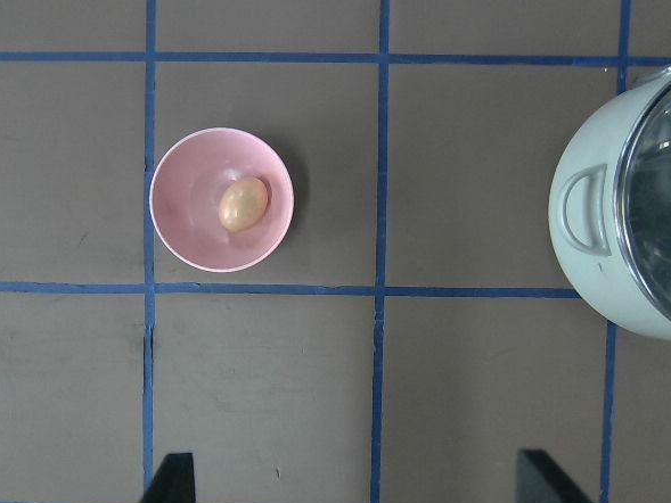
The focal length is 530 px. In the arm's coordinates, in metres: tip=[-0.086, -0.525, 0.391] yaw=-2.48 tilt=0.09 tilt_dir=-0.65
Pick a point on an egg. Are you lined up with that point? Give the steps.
Egg: pixel (243, 204)
Spot straight below the gripper: (331, 322)
Offset right in the image ≈ -0.085 m
Offset up in the image ≈ 0.120 m
Image right, in the arm's axes = (cos(yaw), sin(yaw)) = (cos(-2.48), sin(-2.48)) = (-0.789, -0.614)
Image up, in the arm's axes = (-sin(yaw), cos(yaw)) = (0.614, -0.789)
Move = offset right * image right + offset up * image up = -0.085 * (-0.789, -0.614) + 0.120 * (0.614, -0.789) = (0.141, -0.042) m
Target = tip + move = (-0.086, -0.525) + (0.141, -0.042) = (0.055, -0.567) m
Distance to move = sqrt(0.141^2 + (-0.042)^2) = 0.147 m
Lined up (within 0.02 m)? 0.147 >= 0.02, so no
